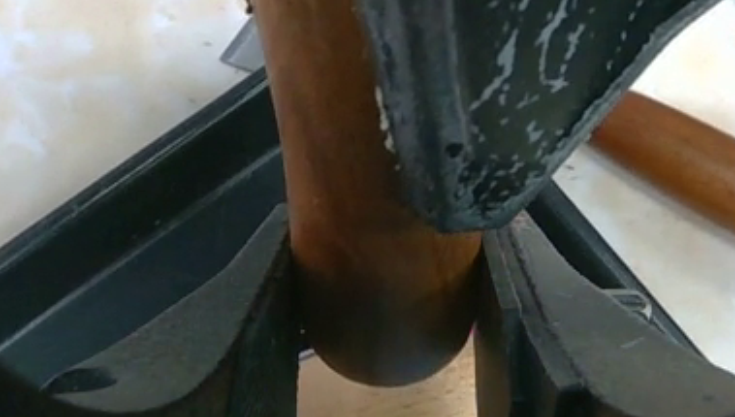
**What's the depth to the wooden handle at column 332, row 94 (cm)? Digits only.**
8.9

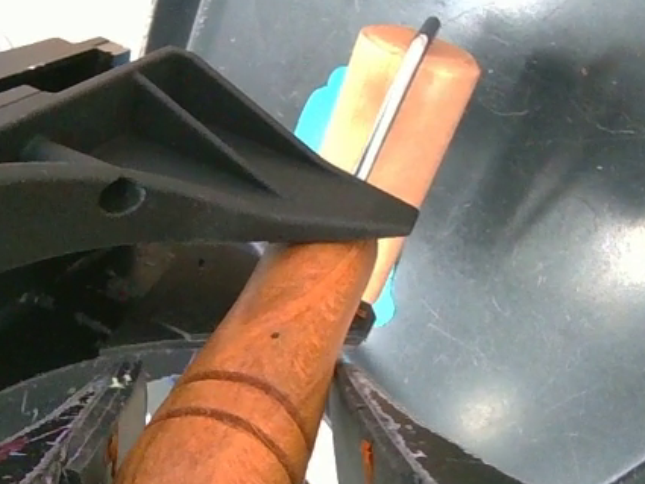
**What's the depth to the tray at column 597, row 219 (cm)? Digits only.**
24.3

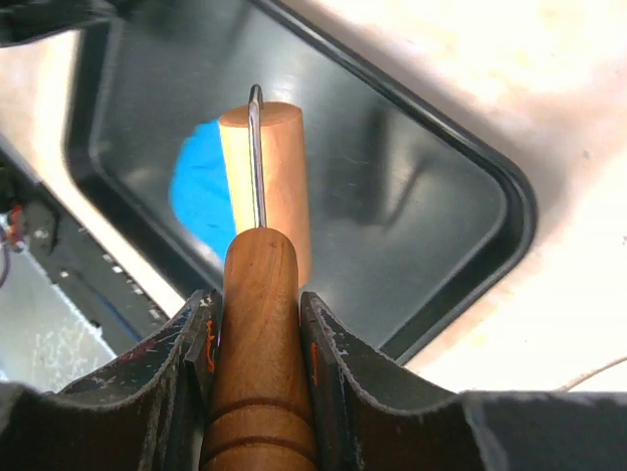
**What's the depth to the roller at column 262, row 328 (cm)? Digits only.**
12.1

